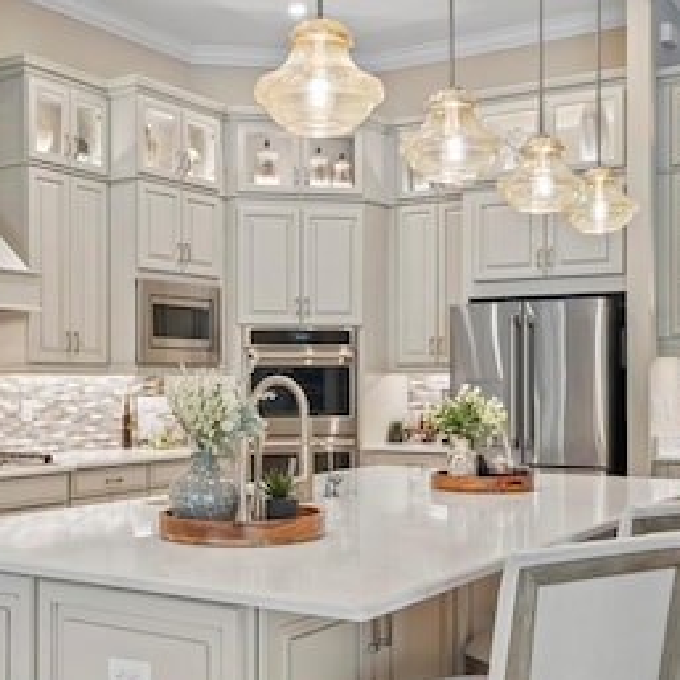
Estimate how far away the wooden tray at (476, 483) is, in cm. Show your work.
Opposite edges: (430, 482), (534, 481)
Real size ≈ 38.1 cm
Size in the image = √((534 - 430)² + (482 - 481)²) = 104 px
Focal length ≈ 1070 px
Depth = focal length × real size / size in the image = 1070 × 38.1 / 104 = 392.0 cm
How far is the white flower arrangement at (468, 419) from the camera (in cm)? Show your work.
Opposite edges: (428, 416), (508, 416)
Real size ≈ 29.9 cm
Size in the image = 508 - 428 = 80 px
Depth = focal length × real size / size in the image = 1070 × 29.9 / 80 = 399.9 cm
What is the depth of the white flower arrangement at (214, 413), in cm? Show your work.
Opposite edges: (170, 413), (260, 413)
Real size ≈ 22.7 cm
Size in the image = 260 - 170 = 90 px
Depth = focal length × real size / size in the image = 1070 × 22.7 / 90 = 269.9 cm
